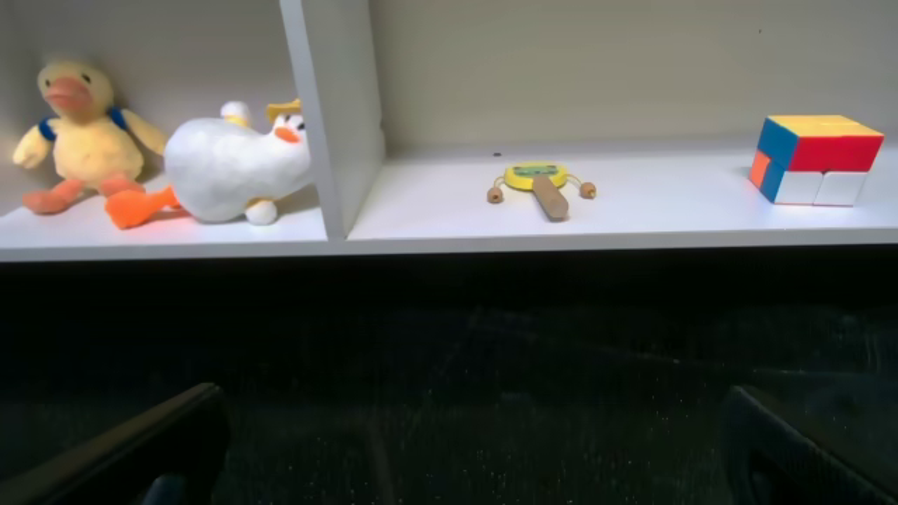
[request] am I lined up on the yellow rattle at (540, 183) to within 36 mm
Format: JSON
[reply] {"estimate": false}
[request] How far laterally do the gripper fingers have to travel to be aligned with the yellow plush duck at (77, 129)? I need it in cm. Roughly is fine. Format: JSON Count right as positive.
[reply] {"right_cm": -32}
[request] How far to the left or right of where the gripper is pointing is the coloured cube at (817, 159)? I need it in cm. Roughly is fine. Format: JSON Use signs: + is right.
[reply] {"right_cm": 25}
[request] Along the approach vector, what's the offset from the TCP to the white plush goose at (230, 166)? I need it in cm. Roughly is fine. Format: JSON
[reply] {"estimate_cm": 23}
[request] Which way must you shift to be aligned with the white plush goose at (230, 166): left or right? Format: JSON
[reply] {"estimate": "left"}
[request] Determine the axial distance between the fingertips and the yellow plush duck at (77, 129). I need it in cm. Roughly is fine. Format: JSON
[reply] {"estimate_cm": 31}
